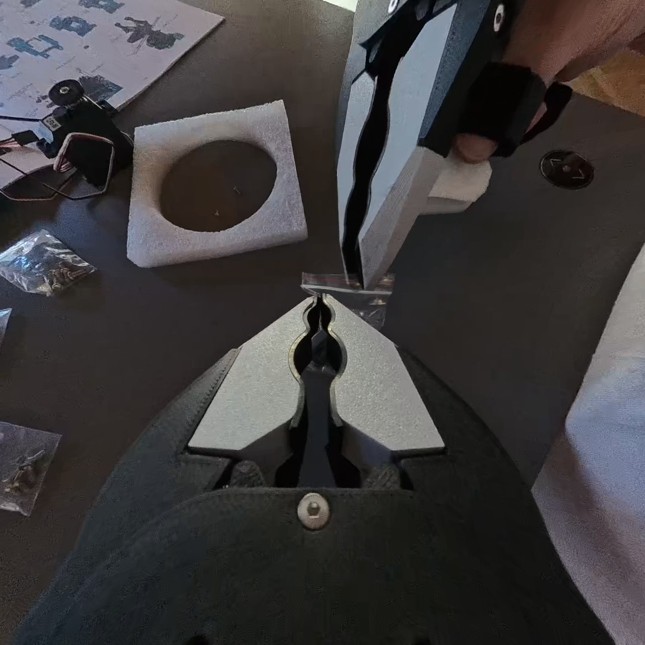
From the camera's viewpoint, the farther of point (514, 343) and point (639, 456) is point (514, 343).
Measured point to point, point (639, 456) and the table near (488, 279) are 10 cm apart.
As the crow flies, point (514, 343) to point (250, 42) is 34 cm.
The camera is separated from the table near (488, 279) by 17 cm.
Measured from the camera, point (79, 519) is 14 cm away.
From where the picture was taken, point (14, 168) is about 20 cm away.
